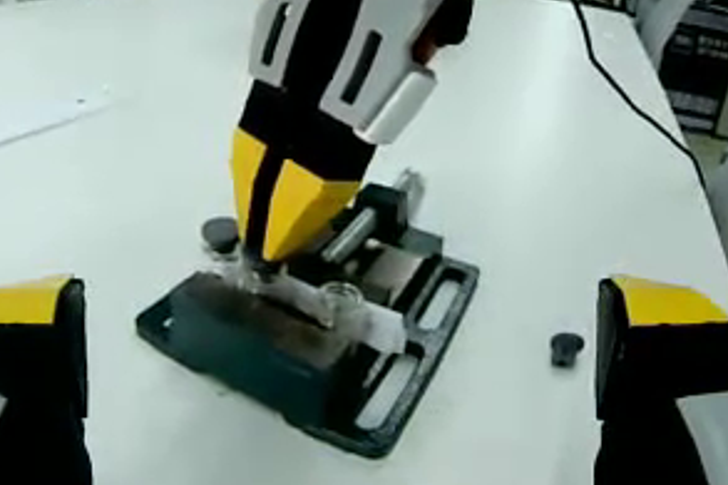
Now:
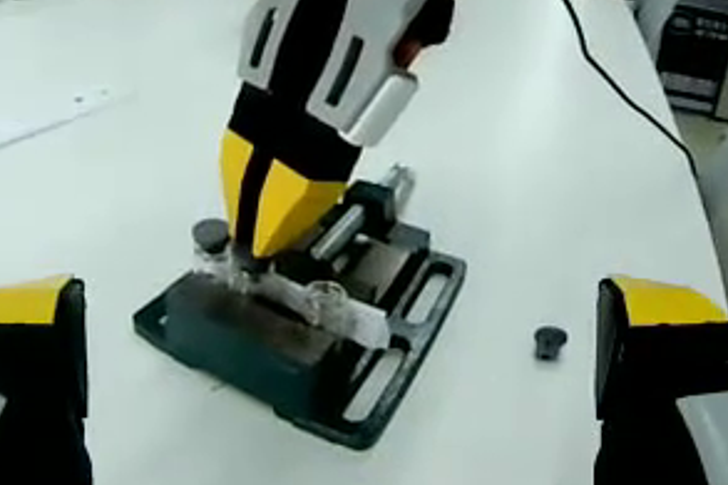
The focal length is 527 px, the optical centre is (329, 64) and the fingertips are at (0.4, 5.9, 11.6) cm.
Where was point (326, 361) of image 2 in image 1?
[340, 365]
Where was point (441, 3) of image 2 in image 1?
[460, 1]
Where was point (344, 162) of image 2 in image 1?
[359, 161]
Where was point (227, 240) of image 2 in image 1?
[237, 240]
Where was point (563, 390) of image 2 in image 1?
[574, 395]
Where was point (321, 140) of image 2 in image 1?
[336, 138]
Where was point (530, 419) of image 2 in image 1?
[543, 426]
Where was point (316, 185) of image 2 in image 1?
[331, 185]
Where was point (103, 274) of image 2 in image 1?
[102, 275]
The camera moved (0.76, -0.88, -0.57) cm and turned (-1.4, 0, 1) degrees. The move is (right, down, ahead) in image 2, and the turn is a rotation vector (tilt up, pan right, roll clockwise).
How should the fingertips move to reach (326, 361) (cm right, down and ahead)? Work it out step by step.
Match in image 1: (340, 365)
Lens distortion: too large to triangulate
Depth by eye ≈ 19.8 cm
Right of the camera ≈ -0.1 cm
Down from the camera ≈ 12.6 cm
From the fingertips = (right, down, depth) − fingertips = (-0.1, 12.6, 19.8) − (0.4, 5.9, 11.6) = (-0.5, 6.7, 8.2) cm
If I closed now, would that point be between the fingertips? no
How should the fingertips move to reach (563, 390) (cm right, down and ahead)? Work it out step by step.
Match in image 1: (574, 395)
Lens distortion: too large to triangulate
Depth by eye ≈ 21.9 cm
Right of the camera ≈ 12.3 cm
Down from the camera ≈ 17.2 cm
From the fingertips = (right, down, depth) − fingertips = (12.3, 17.2, 21.9) − (0.4, 5.9, 11.6) = (11.9, 11.3, 10.3) cm
If I closed now, would that point be between the fingertips? no
